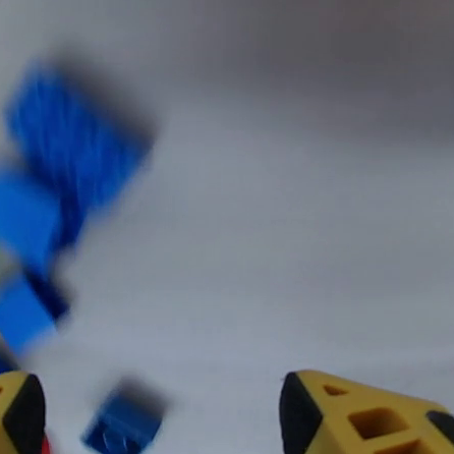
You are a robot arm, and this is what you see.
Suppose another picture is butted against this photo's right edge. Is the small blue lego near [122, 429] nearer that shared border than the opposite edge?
No
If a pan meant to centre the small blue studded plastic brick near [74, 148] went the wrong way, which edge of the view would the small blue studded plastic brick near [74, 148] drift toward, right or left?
Left
